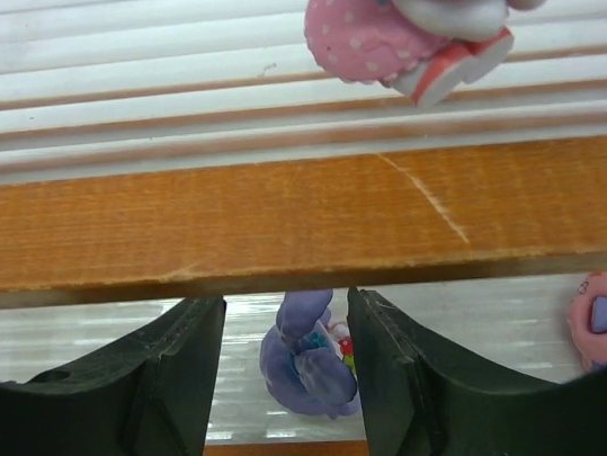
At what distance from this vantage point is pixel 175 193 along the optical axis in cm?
6.9

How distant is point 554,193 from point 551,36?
0.719ft

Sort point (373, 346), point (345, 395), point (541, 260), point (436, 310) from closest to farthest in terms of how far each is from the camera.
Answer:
point (541, 260), point (373, 346), point (345, 395), point (436, 310)

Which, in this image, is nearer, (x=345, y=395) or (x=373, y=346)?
(x=373, y=346)

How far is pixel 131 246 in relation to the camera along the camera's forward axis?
6.5cm

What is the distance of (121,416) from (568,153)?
0.247 ft

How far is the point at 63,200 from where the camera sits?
0.227 feet

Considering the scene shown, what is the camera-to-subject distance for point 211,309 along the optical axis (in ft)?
0.411

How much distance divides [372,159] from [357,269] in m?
0.018

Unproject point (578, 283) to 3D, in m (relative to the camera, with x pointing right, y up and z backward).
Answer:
(0.132, -0.027, -0.216)

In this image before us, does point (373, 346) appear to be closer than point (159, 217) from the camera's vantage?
No

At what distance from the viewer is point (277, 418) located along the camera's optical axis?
0.200 m

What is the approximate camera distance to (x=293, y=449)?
0.585 feet

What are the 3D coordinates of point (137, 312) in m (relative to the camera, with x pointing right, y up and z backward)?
(-0.085, -0.043, -0.224)

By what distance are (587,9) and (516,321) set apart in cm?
17.3

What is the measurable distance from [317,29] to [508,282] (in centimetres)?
18.4

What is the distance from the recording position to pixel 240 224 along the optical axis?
0.066 meters

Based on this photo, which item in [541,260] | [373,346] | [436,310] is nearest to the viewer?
[541,260]

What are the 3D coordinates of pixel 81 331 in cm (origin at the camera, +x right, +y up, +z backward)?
(-11.3, -5.3, -22.2)

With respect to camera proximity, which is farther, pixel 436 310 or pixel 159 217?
pixel 436 310

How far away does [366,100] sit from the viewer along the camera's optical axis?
0.801 ft

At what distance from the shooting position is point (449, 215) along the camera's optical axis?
6.4 centimetres

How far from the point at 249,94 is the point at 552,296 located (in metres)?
0.195
